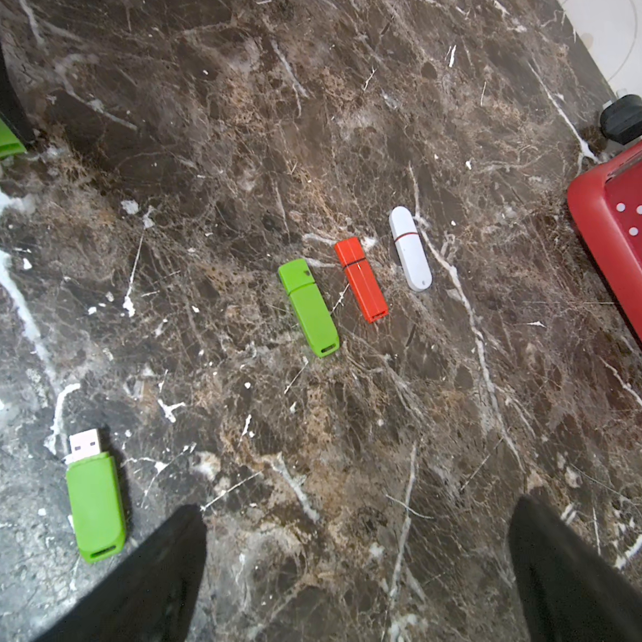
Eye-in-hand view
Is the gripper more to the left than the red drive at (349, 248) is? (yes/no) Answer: No
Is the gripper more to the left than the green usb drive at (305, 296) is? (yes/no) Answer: No
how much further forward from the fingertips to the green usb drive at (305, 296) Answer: 14.7 centimeters
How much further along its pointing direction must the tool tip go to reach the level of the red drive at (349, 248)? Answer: 17.8 centimeters
